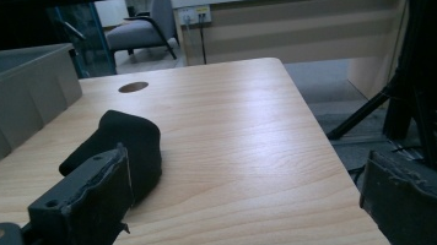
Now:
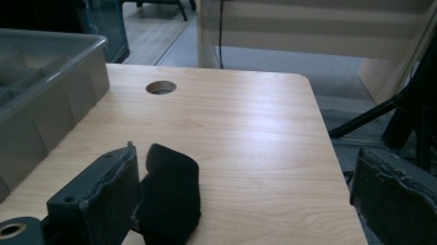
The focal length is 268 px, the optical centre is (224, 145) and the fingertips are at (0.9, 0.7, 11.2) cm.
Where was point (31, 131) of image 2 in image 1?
out of view
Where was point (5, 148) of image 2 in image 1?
out of view
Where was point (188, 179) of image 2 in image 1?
[146, 137]
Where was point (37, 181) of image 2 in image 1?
out of view
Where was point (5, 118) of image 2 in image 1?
out of view
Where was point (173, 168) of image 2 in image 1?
[128, 125]
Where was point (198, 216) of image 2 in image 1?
[158, 174]
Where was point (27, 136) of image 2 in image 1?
out of view
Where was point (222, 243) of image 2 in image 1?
[185, 193]
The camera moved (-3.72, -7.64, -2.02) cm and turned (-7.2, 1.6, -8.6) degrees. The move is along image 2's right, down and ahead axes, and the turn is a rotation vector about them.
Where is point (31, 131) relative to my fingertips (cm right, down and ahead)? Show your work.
Match in image 1: out of view, so can't triangulate
Depth ≈ 27.3 cm
Right of the camera ≈ -19.9 cm
Down from the camera ≈ -1.4 cm
Offset = (right, down, depth) − fingertips = (-19.9, -1.4, 27.3) − (0.9, 0.7, 11.2) = (-20.8, -2.1, 16.1) cm
If I closed now, would that point be between the fingertips? no
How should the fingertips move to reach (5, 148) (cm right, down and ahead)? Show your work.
Match in image 1: out of view, so can't triangulate
Depth ≈ 24.5 cm
Right of the camera ≈ -20.2 cm
Down from the camera ≈ 0.3 cm
Offset = (right, down, depth) − fingertips = (-20.2, 0.3, 24.5) − (0.9, 0.7, 11.2) = (-21.1, -0.4, 13.3) cm
If I closed now, would that point be between the fingertips? no
